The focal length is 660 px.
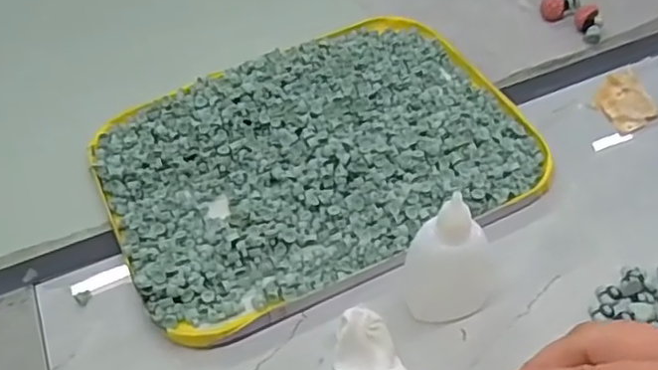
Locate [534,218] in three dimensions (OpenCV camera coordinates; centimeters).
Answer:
(12.5, 2.0, 41.0)

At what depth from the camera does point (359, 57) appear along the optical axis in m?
0.495

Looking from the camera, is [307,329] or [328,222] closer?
[307,329]

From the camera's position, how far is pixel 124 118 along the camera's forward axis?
47.1 cm

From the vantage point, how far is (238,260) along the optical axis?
38.9cm

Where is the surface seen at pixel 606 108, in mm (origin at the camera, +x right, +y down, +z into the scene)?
(193, -53, 469)

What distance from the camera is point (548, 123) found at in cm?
46.6

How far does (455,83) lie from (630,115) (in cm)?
12.0

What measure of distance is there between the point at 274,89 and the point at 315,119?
41 mm

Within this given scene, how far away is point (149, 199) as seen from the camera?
1.393 ft

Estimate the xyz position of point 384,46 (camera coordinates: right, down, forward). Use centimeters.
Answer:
(4.2, -10.6, 50.6)

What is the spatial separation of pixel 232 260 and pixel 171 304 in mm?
44

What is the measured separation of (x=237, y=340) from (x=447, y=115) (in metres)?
0.207

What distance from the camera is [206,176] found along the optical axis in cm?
43.8

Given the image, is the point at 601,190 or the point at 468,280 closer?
the point at 468,280

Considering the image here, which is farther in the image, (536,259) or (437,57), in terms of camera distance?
(437,57)

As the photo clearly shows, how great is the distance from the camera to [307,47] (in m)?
0.499

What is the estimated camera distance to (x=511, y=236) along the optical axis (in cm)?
40.3

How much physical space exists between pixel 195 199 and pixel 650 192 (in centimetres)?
29.0

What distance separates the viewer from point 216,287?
37.7cm

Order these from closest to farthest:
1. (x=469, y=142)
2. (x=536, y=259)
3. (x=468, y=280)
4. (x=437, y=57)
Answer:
(x=468, y=280) < (x=536, y=259) < (x=469, y=142) < (x=437, y=57)

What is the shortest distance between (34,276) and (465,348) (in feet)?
0.862

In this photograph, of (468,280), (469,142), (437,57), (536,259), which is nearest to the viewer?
(468,280)
